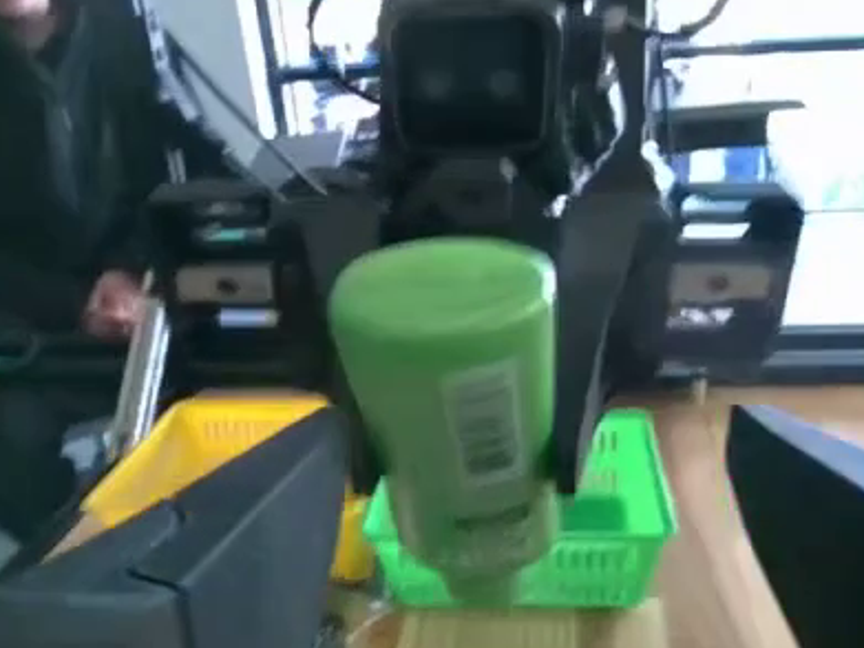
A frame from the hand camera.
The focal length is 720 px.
From the hand's current position, the green Pert shampoo bottle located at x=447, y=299 is to the left.
Only counting the approach direction, the green Pert shampoo bottle is forward of the fingertip plane by 1.4 centimeters.
In the gripper frame, the vertical correction needed to align with the green Pert shampoo bottle is 1.6 centimeters up.
